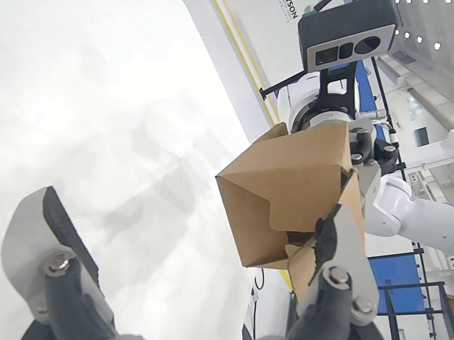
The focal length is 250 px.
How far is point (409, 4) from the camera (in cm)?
480.4
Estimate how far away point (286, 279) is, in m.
2.192
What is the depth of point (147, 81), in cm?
39.3
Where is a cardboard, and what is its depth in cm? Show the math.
Location: (286, 181)
Edge pixels: (227, 216), (359, 192)
Size in the image = sqrt((359 - 227)**2 + (216 - 192)**2) = 134 px
True size ~ 8.0 cm
Depth = focal length * true size / size in the image = 250 * 8.0 / 134 = 14.9 cm
